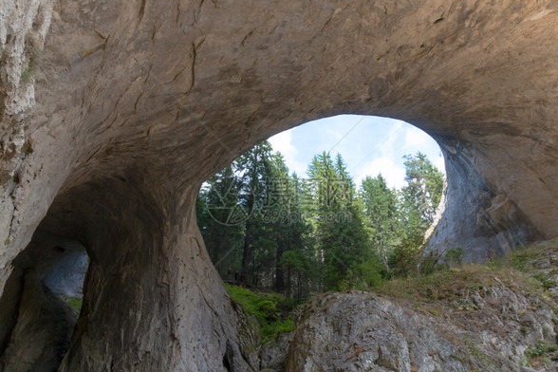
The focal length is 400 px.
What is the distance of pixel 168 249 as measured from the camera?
1109 centimetres

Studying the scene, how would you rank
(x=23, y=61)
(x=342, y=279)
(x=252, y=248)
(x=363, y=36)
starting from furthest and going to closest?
(x=252, y=248) → (x=342, y=279) → (x=363, y=36) → (x=23, y=61)

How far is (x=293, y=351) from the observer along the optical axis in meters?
7.76

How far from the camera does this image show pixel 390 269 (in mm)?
19138

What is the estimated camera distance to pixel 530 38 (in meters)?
9.54

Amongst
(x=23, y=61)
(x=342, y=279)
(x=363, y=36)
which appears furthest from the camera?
(x=342, y=279)

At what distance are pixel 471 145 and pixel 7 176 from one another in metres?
14.1

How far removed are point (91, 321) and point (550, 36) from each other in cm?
1419

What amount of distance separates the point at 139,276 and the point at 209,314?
2.24 metres

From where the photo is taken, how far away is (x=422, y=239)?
18.7 m

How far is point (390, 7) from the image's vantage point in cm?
779

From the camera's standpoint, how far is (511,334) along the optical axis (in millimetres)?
7503

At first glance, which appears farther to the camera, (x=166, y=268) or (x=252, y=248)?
(x=252, y=248)

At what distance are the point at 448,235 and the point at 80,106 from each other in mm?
14774

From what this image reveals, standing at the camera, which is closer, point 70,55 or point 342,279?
point 70,55

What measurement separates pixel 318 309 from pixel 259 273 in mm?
17274

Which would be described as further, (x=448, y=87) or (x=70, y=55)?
(x=448, y=87)

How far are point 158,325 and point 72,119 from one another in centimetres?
651

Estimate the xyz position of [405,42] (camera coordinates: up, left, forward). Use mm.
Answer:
(3051, -2702, 8703)

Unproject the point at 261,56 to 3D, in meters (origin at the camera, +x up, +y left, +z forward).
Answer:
(2.48, 0.34, 7.84)

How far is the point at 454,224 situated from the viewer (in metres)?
16.3

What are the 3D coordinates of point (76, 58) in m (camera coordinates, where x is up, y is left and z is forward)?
(1.66, 2.65, 5.34)

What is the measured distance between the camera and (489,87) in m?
11.0
